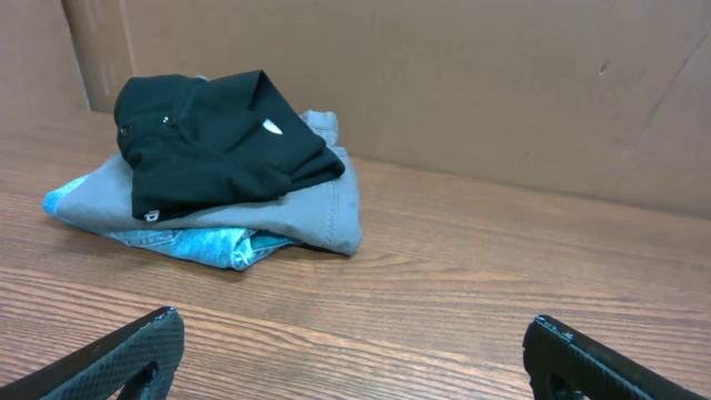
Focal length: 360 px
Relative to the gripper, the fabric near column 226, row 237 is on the left.
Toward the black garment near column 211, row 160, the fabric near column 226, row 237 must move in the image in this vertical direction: up.
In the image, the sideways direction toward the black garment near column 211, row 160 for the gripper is left.
